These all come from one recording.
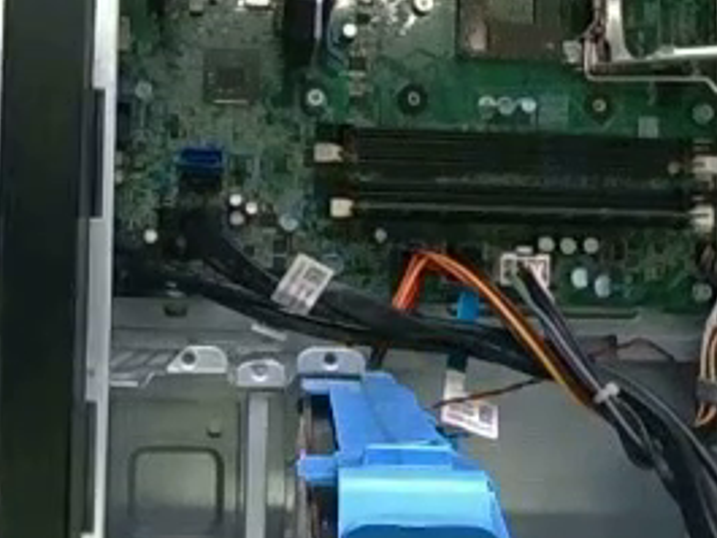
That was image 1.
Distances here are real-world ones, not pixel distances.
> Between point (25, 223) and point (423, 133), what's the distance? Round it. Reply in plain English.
Straight-line distance, point (25, 223) to point (423, 133): 20 cm.
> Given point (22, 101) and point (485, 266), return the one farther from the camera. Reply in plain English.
Of point (22, 101) and point (485, 266), the one with the larger depth is point (485, 266).
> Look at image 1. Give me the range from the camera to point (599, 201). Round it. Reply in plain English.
The distance between the lens and point (599, 201) is 42 cm.
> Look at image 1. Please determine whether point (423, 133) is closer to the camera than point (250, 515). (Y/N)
N
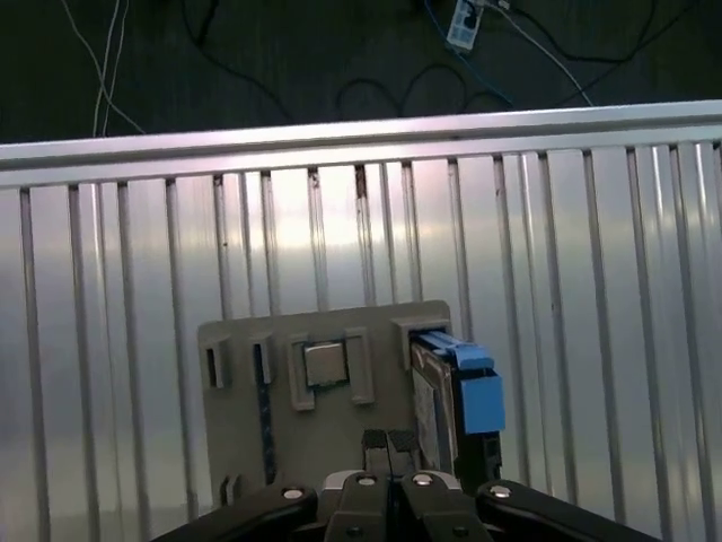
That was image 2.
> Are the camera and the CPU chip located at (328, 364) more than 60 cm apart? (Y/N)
N
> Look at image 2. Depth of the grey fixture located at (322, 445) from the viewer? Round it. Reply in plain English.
Looking through the camera, the grey fixture located at (322, 445) is about 36 cm away.
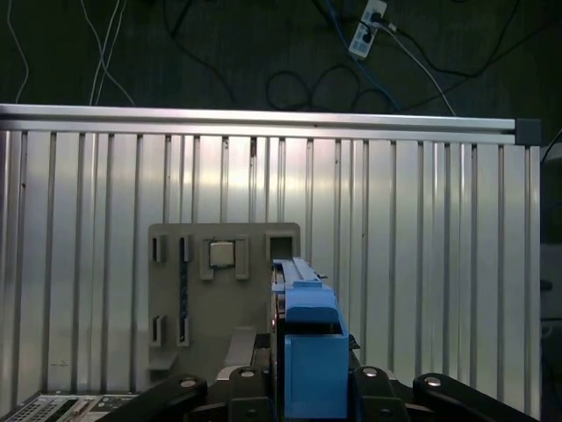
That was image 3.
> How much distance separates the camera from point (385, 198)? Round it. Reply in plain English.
Point (385, 198) sits 50 cm from the camera.
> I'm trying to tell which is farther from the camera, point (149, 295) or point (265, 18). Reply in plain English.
Of the pair point (149, 295) and point (265, 18), the one farther out is point (265, 18).
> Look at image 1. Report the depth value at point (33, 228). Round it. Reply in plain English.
Point (33, 228) appears at a camera distance of 25 cm.
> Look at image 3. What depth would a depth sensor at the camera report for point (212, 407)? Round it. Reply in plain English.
The range from the camera to point (212, 407) is 10 cm.
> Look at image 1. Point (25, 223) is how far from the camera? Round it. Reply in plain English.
From the lens, point (25, 223) is about 25 cm away.
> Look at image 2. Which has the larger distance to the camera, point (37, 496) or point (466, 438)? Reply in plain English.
Of point (37, 496) and point (466, 438), the more remote from the camera is point (37, 496).
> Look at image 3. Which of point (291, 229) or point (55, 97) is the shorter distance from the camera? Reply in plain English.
When point (291, 229) and point (55, 97) are compared by distance to the camera, the closer is point (291, 229).
